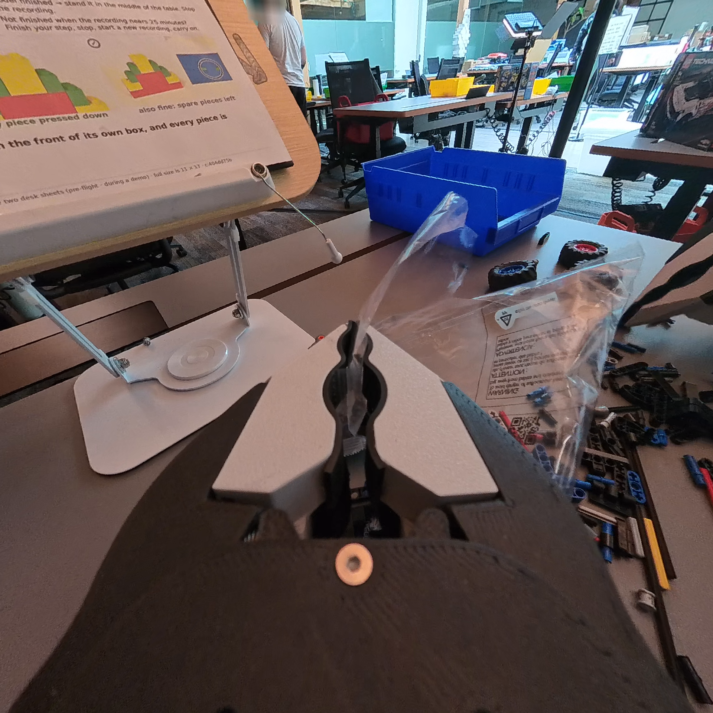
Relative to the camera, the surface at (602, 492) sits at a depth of 21 centimetres.
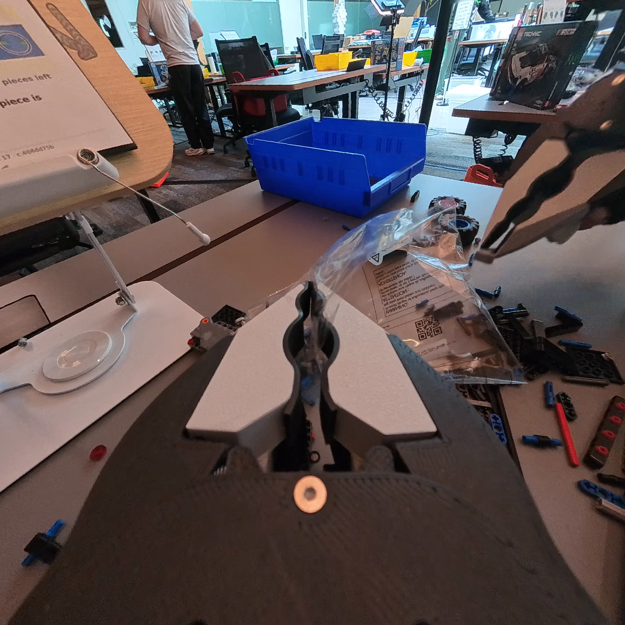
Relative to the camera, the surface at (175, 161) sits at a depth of 344 centimetres.
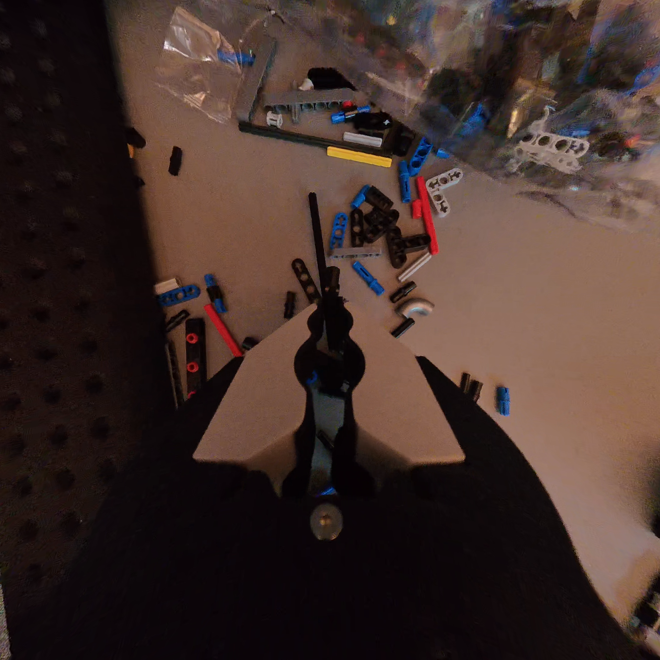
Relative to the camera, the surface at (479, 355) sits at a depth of 16 centimetres.
